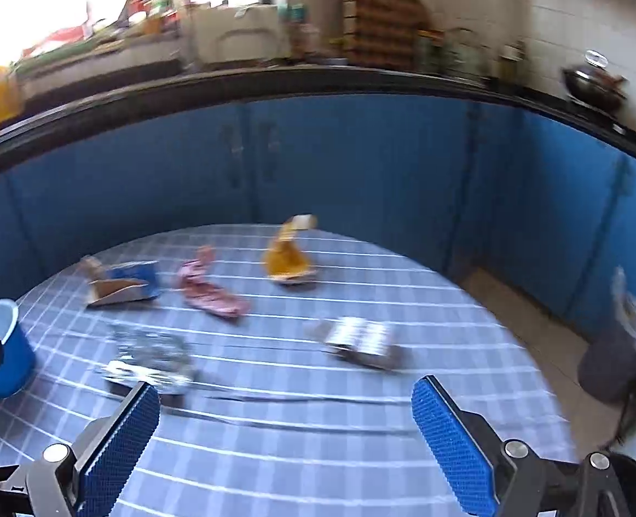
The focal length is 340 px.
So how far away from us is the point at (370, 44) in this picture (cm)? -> Roughly 100.2 cm from the viewpoint.
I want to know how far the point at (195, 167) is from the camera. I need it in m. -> It's roughly 0.485 m from the lens.
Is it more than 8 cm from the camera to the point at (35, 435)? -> yep
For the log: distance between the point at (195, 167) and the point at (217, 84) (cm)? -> 13.7 cm or so.
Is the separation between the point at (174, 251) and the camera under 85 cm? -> yep
